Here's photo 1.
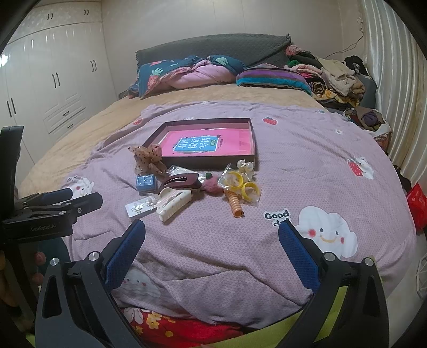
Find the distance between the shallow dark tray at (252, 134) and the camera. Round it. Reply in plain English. Looks like 17 inches.
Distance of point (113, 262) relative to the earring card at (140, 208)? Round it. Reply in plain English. roughly 9 inches
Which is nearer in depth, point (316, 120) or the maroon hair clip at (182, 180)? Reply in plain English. The maroon hair clip at (182, 180), by the look of it.
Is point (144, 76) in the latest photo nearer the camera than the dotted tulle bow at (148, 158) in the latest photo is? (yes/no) No.
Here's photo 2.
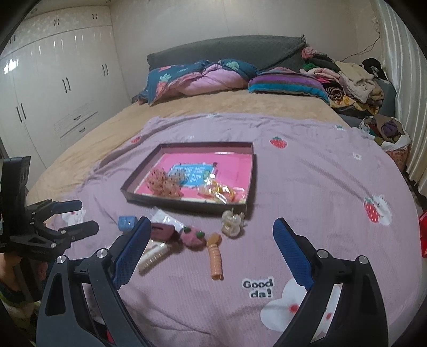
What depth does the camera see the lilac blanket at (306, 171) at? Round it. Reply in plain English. Depth: 14 inches.
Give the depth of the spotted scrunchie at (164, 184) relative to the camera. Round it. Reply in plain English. Depth: 14 inches.
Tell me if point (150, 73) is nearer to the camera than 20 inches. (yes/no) No.
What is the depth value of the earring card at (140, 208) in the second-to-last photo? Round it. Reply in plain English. About 11 inches from the camera.
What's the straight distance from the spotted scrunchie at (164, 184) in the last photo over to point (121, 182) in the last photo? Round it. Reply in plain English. It's about 7 inches.
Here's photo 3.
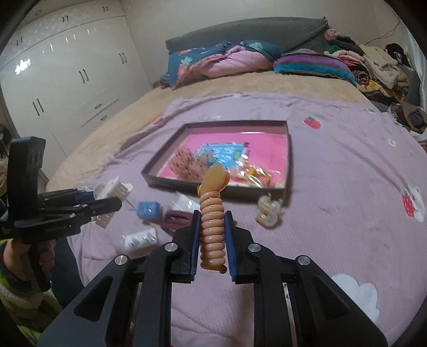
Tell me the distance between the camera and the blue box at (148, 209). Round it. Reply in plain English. Somewhere near 11 inches.
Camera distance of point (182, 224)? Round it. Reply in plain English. Point (182, 224) sits about 9 inches away.
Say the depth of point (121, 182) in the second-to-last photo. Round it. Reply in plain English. Roughly 17 inches from the viewpoint.
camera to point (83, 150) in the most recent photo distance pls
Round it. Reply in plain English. Point (83, 150) in the most recent photo sits about 32 inches away.
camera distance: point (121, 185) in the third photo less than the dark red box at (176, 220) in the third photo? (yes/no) Yes.
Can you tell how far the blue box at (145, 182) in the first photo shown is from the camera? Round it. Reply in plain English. 13 inches or so.
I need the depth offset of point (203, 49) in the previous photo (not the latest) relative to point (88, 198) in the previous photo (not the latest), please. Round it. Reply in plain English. Roughly 49 inches.
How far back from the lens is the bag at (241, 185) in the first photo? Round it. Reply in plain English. Looks like 12 inches.
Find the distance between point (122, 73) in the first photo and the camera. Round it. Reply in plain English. 83 inches from the camera.
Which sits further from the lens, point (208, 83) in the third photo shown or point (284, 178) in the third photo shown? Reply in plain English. Probably point (208, 83) in the third photo shown.
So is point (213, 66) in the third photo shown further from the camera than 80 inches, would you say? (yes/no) No.
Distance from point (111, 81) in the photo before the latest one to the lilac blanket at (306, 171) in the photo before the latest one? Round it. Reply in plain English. About 118 inches.
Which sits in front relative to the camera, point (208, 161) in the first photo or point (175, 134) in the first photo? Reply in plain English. It looks like point (208, 161) in the first photo is nearer.
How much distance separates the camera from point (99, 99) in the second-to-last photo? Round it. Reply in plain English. Somewhere near 75 inches.
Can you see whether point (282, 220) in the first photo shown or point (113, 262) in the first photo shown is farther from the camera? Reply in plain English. I think point (282, 220) in the first photo shown.
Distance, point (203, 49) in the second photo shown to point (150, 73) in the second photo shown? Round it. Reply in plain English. Roughly 34 inches in a straight line.
